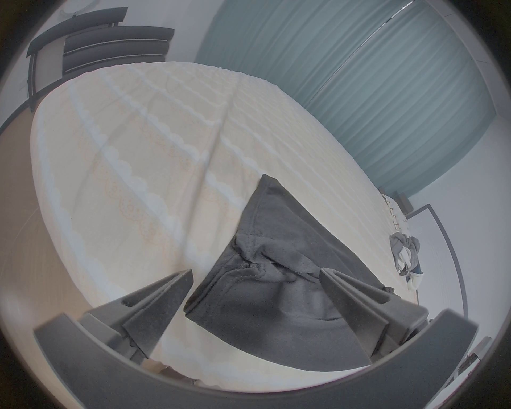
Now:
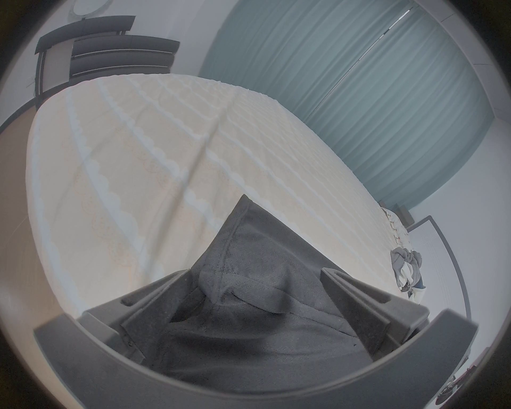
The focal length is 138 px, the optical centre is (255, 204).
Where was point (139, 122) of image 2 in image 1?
[151, 109]
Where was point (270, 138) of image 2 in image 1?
[276, 124]
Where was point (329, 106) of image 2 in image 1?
[329, 92]
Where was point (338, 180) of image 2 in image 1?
[339, 165]
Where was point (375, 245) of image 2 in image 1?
[374, 228]
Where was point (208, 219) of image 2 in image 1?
[230, 198]
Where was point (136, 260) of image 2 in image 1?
[169, 237]
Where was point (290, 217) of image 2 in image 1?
[300, 198]
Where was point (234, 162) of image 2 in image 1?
[246, 147]
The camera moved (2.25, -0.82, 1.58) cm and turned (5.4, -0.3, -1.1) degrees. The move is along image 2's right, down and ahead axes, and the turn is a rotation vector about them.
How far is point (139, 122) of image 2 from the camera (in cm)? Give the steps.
In image 1: (151, 109)
Lens distortion: too large to triangulate
Estimated depth ≈ 15.4 cm
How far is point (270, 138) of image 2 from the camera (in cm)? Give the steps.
In image 1: (276, 124)
Lens distortion: too large to triangulate
Estimated depth ≈ 36.6 cm
